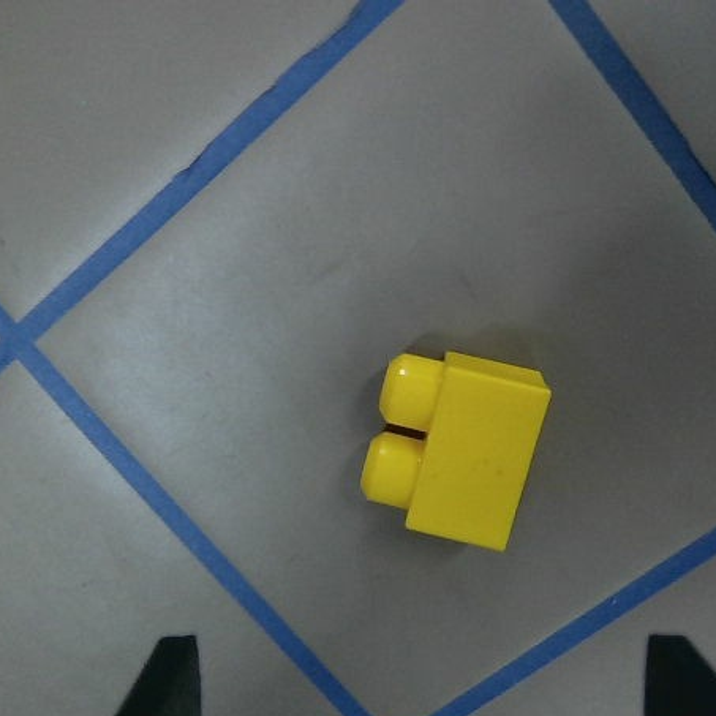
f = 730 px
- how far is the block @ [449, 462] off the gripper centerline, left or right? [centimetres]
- Right: 1.5 centimetres
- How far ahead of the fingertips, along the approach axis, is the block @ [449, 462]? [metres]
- 0.103 metres
